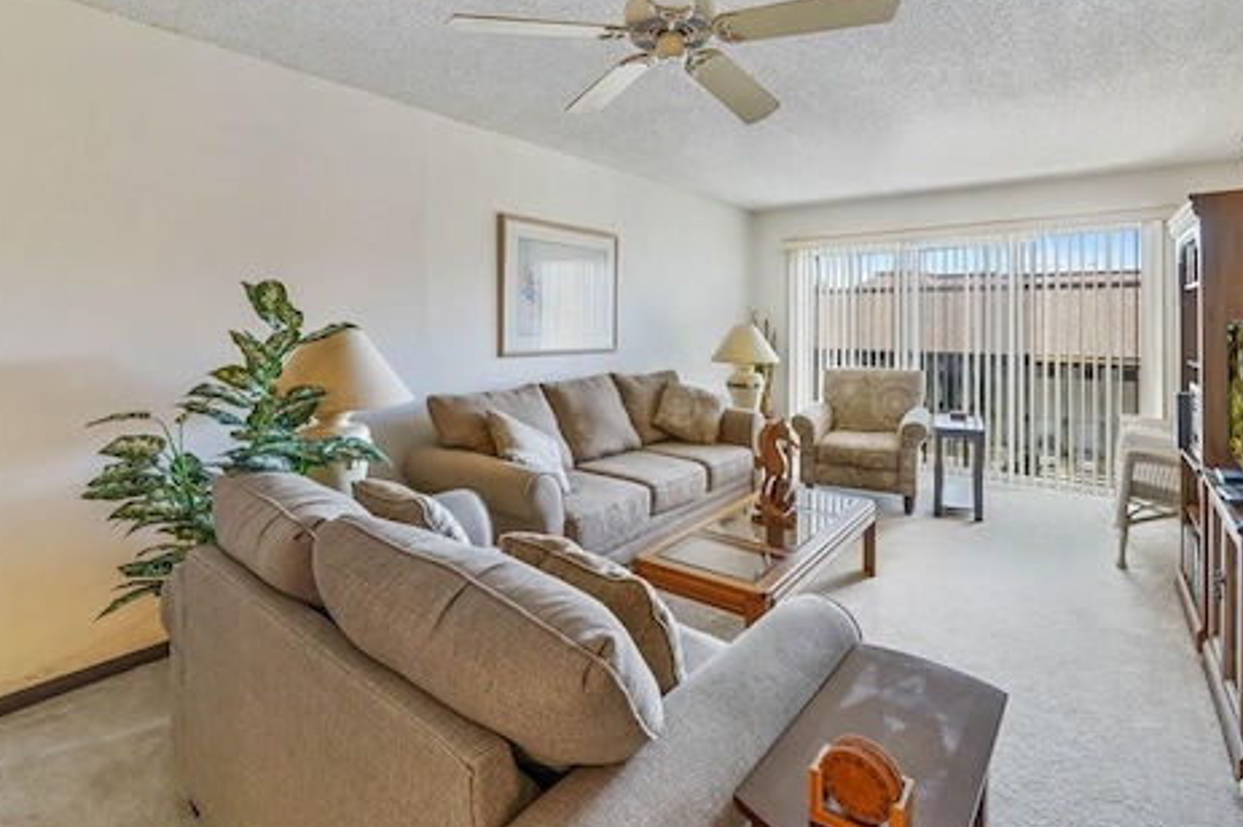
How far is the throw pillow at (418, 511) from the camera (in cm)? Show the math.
Opposite edges: (350, 493), (465, 528)
Actual size ~ 30.3 cm
Size in the image = sqrt((465 - 350)**2 + (528 - 493)**2) = 120 px
Focal length ~ 620 px
Distance from the camera = focal length * actual size / size in the image = 620 * 30.3 / 120 = 156.6 cm
